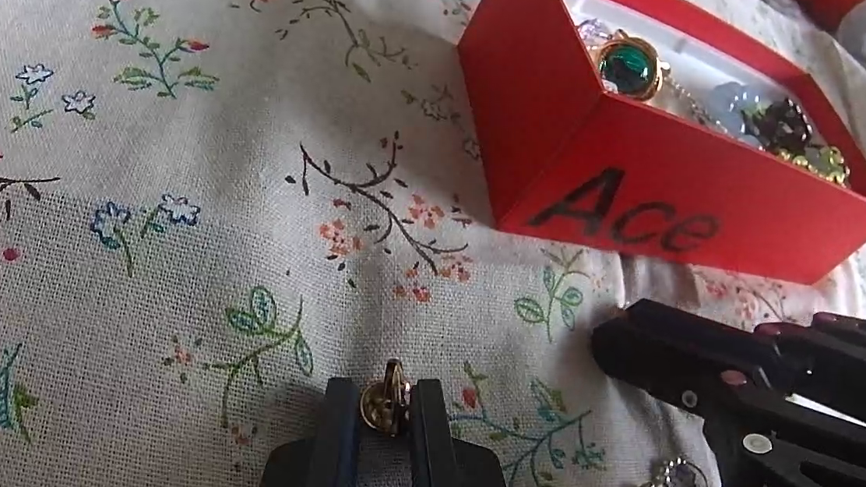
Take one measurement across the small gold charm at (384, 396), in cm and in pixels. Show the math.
Physical size ≈ 1.6 cm
Opposite edges: (380, 432), (389, 360)
Apparent size = √((389 − 380)² + (432 − 360)²) = 73 px
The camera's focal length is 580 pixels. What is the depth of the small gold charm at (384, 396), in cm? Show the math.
Distance from the camera = focal length × physical size / apparent size = 580 × 1.6 / 73 = 12.7 cm
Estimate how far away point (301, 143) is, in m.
0.149
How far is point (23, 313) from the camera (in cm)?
9.3
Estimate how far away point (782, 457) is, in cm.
9.2
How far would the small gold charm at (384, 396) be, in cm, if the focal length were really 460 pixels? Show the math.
Distance from the camera = focal length × physical size / apparent size = 460 × 1.6 / 73 = 10.1 cm
